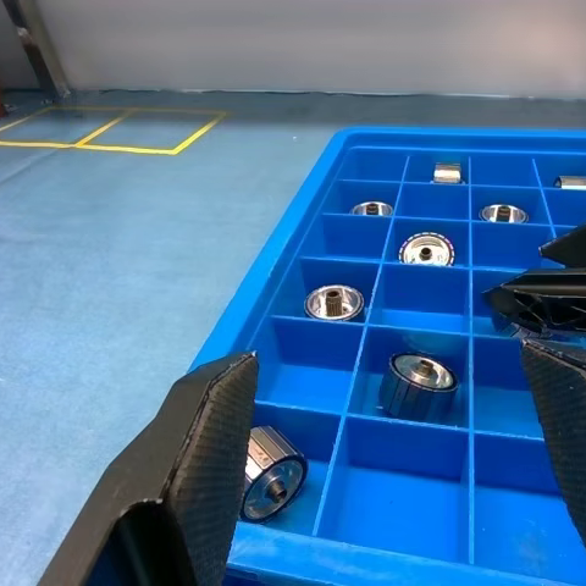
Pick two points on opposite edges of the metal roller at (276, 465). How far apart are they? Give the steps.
Actual span ≈ 3.4 cm
Edge pixels: (270, 518), (281, 433)
Apparent span = √((281 − 270)² + (518 − 433)²) = 86 px
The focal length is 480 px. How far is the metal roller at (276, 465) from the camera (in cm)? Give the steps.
Distance from the camera = focal length × actual span ÷ apparent span = 480 × 3.4 ÷ 86 = 19.0 cm
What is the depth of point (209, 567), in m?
0.071
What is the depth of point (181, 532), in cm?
6.2
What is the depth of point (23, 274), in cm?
36.1
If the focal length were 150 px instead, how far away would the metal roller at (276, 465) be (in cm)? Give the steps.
Distance from the camera = focal length × actual span ÷ apparent span = 150 × 3.4 ÷ 86 = 5.9 cm
